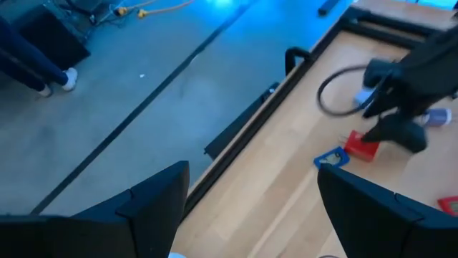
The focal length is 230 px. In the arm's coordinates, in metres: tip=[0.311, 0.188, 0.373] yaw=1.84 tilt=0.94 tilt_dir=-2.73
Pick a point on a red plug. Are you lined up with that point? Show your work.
Red plug: at (363, 150)
Going straight down, the gripper lands at: (276, 252)
Error right in the picture ≈ 0.189 m
Error up in the picture ≈ 0.173 m
Picture right, in the arm's axes = (cos(yaw), sin(yaw)) = (cos(1.84), sin(1.84)) = (-0.266, 0.964)
Picture up, in the arm's axes = (-sin(yaw), cos(yaw)) = (-0.964, -0.266)
Move = error right × picture right + error up × picture up = 0.189 × (-0.266, 0.964) + 0.173 × (-0.964, -0.266) = (-0.217, 0.136) m
New position = tip + move = (0.311, 0.188) + (-0.217, 0.136) = (0.094, 0.324) m
Length of the move = √((-0.217)² + 0.136²) = 0.256 m
Lined up (within 0.02 m)? 0.256 ≥ 0.02, so no
